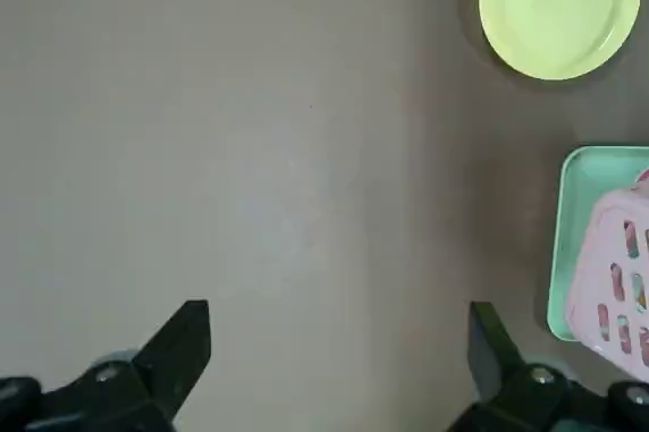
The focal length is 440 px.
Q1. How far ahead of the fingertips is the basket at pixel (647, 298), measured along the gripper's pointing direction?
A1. 217 millimeters or so.

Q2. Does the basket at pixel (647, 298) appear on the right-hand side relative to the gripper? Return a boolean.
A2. True

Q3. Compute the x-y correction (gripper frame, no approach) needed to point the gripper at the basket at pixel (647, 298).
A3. Move the gripper 250 millimeters to the right and 92 millimeters down.

